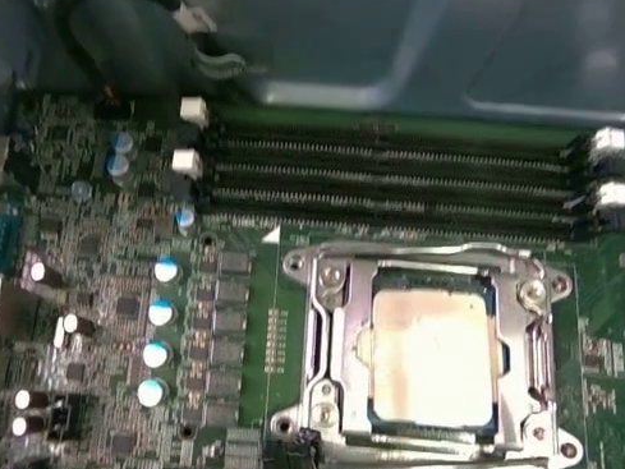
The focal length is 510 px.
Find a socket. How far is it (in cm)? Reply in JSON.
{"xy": [424, 453], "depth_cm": 16.5}
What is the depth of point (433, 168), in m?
0.191
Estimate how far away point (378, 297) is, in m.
0.173
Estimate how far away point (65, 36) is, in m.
0.156
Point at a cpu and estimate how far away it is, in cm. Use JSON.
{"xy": [430, 354], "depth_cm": 16.7}
